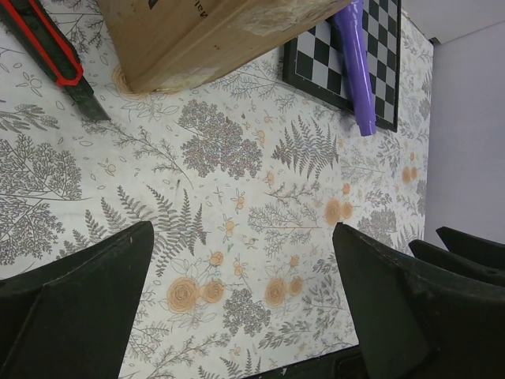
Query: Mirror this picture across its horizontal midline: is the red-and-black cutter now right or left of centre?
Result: Left.
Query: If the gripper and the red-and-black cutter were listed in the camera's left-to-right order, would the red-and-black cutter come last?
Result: No.
